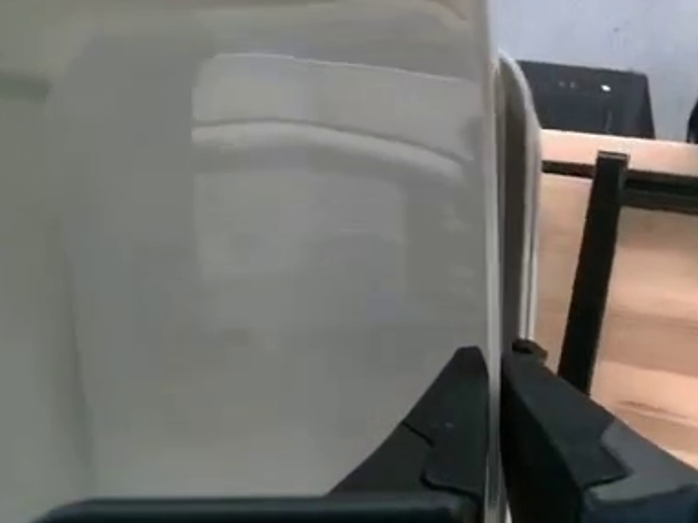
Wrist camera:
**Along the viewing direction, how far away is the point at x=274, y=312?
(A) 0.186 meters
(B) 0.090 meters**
A

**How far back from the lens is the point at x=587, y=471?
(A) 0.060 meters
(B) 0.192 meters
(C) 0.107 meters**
A

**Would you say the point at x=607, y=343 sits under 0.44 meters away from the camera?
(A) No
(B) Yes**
B

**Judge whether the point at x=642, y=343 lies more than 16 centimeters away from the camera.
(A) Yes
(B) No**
A

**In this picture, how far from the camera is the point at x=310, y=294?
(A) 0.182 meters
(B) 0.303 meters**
A

